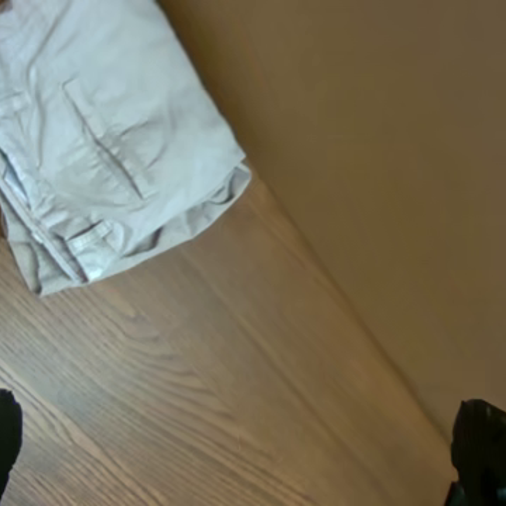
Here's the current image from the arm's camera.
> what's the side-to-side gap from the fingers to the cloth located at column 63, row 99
That's 6.4 inches to the left.
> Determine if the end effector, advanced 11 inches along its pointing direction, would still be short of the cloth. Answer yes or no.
Yes
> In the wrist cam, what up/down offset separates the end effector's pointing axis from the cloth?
The cloth is 0.6 inches up.
